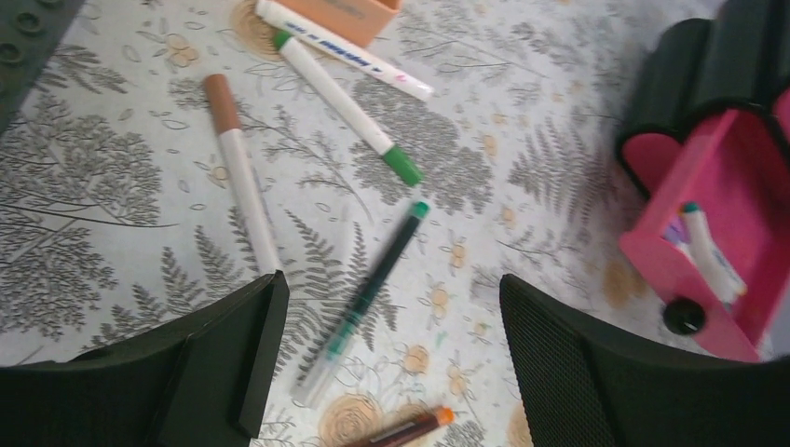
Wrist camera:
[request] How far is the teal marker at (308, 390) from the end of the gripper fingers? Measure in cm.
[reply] 9.9 centimeters away.
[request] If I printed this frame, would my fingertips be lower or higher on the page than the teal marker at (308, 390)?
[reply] The fingertips are higher in the frame.
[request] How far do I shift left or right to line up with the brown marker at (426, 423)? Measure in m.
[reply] Best guess: 0.020 meters right.
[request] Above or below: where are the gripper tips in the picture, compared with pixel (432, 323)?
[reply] In the picture, the gripper tips are above pixel (432, 323).
